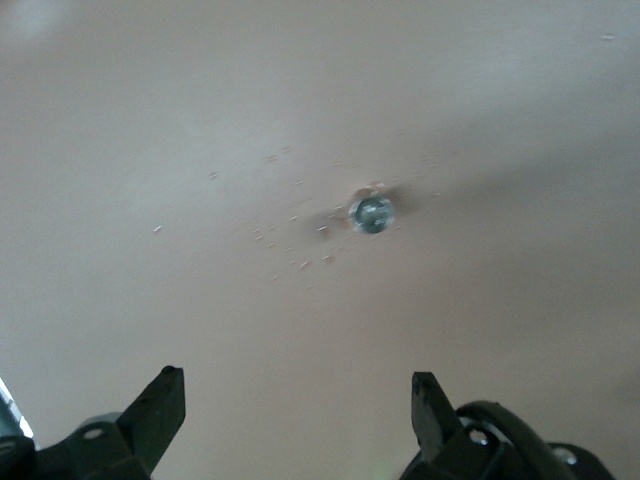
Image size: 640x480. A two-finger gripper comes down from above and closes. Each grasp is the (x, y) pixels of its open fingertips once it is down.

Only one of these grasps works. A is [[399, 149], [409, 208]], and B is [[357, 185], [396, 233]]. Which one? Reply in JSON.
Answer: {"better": "B", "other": "misses"}

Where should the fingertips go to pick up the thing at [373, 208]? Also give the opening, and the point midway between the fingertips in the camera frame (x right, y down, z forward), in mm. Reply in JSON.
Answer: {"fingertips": [[342, 211], [399, 220]], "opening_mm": 77, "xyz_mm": [64, -37, 517]}

